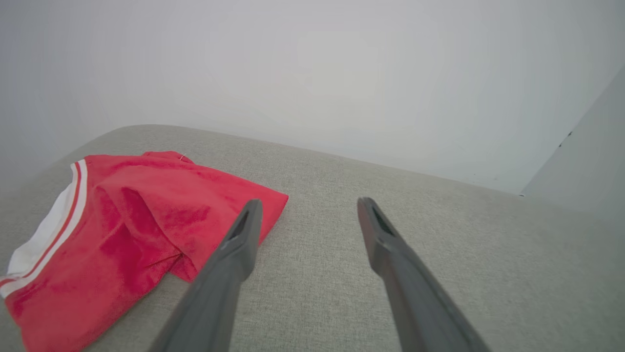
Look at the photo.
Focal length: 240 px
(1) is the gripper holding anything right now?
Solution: no, its fingers are open with nothing between them.
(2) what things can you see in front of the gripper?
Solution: red and white fabric, grey surface, pale walls
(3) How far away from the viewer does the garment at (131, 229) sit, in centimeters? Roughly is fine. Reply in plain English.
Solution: Somewhere near 18 centimetres.
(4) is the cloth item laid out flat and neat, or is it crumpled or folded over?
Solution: it's loosely folded over and a bit wrinkled.
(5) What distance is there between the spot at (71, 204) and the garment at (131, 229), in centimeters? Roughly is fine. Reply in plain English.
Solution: Close to 11 centimetres.
